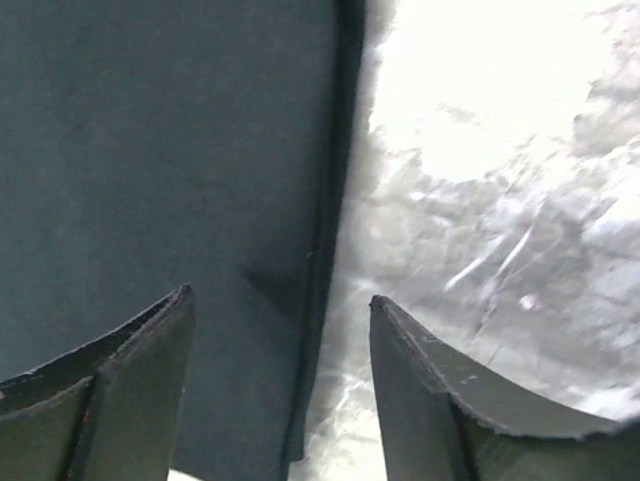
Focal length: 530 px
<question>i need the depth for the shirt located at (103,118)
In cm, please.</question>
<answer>Roughly 17.7 cm.</answer>
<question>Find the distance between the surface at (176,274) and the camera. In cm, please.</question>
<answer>Roughly 19.2 cm.</answer>
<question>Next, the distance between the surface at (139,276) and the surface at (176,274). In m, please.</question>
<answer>I'd say 0.018 m.</answer>
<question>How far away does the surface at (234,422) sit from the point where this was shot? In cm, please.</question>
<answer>About 20.8 cm from the camera.</answer>
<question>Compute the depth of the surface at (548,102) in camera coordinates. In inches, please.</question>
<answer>Roughly 5.0 in.</answer>
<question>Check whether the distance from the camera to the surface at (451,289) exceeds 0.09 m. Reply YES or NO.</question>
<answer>YES</answer>
